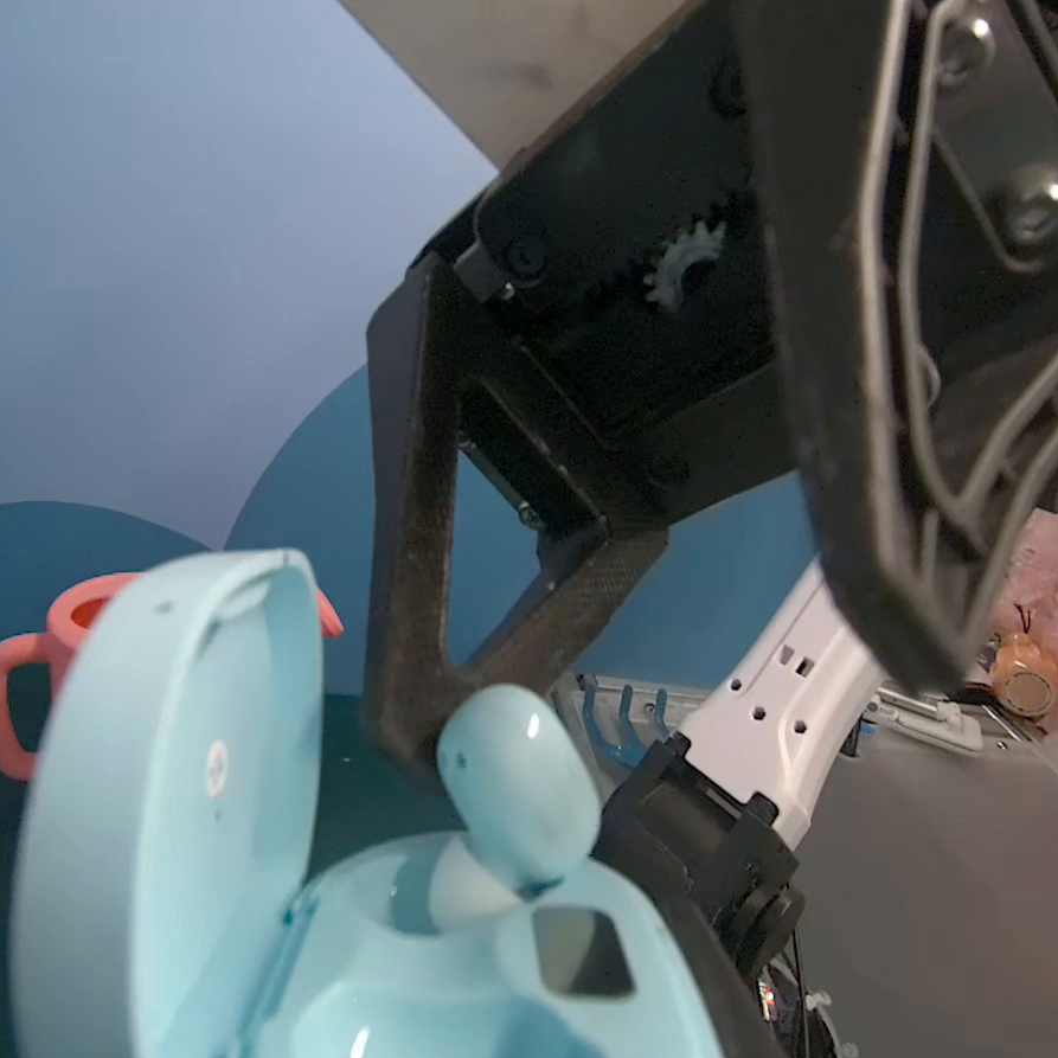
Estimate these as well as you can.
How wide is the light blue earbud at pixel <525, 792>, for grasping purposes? 15 mm
